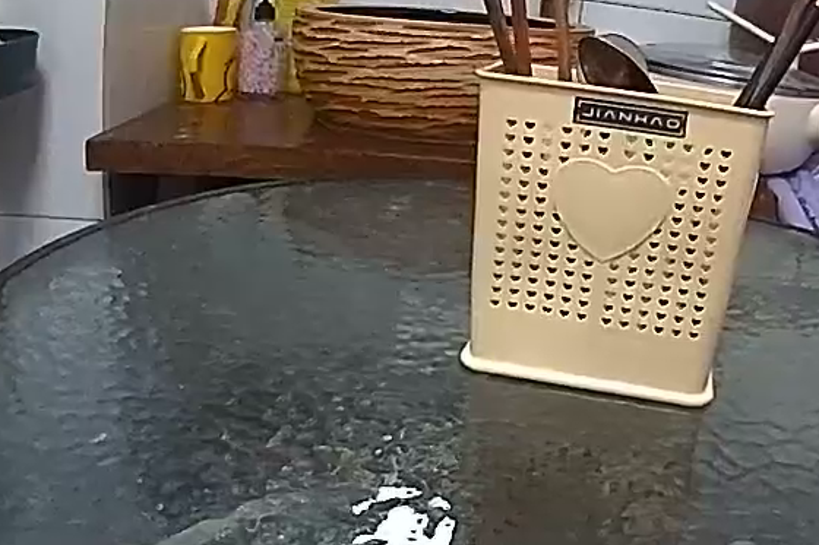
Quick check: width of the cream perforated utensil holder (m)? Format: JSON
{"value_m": 0.130}

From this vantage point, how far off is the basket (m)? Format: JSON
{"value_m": 0.964}

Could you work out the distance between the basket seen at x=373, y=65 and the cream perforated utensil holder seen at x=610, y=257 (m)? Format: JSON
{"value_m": 0.622}

